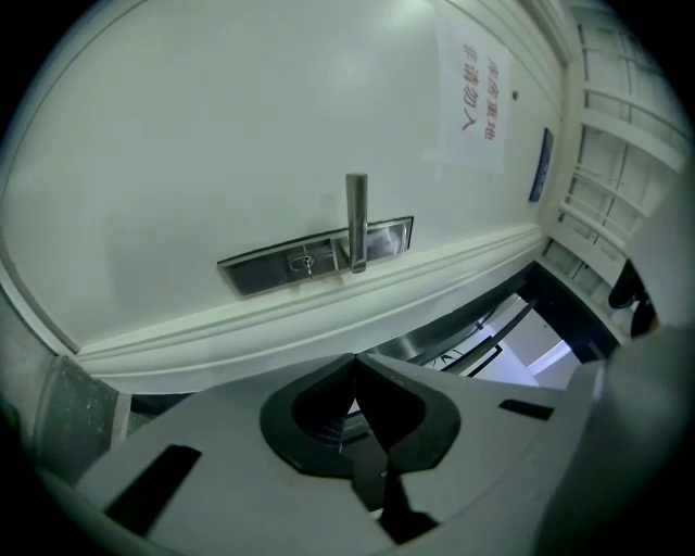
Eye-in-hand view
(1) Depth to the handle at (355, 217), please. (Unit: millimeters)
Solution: 176 mm
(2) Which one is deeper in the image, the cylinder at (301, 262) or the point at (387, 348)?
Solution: The point at (387, 348)
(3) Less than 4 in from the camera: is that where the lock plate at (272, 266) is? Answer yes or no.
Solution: No
